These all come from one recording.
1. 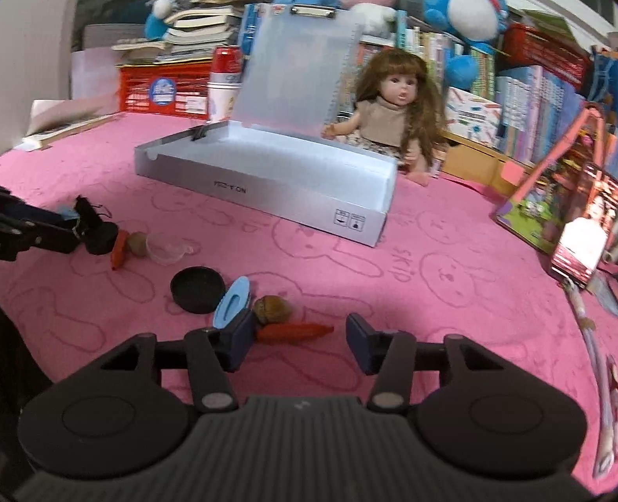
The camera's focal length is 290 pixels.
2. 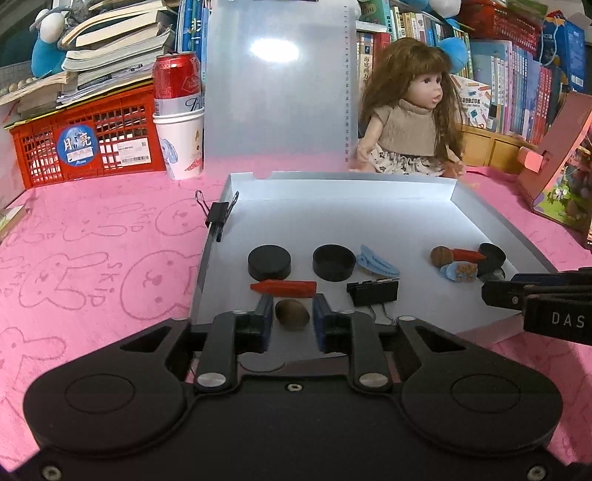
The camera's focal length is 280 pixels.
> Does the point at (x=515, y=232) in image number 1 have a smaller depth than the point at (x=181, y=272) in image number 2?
No
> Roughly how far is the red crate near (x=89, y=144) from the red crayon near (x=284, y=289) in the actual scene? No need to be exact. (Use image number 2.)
Approximately 44 cm
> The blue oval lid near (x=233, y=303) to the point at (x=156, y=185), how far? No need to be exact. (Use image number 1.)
Approximately 21 cm
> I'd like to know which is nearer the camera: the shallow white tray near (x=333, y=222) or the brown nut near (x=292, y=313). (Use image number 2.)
The brown nut
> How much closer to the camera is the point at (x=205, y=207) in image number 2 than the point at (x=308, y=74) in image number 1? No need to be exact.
20 cm
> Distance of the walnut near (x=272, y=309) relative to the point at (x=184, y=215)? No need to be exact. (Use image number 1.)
Approximately 15 cm
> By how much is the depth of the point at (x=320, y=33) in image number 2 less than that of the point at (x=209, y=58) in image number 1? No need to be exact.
19 cm
